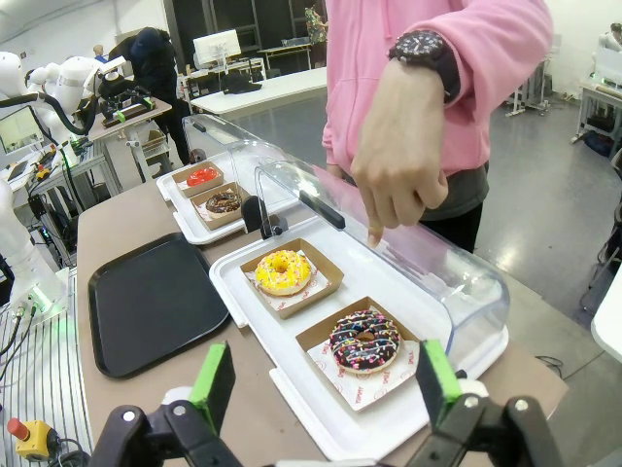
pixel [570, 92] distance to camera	3689mm
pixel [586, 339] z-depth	1120mm
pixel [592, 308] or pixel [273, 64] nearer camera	pixel [592, 308]
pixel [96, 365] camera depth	521mm
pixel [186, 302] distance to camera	632mm
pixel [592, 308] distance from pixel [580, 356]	390mm
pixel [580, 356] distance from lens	1072mm
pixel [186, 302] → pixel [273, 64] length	5263mm
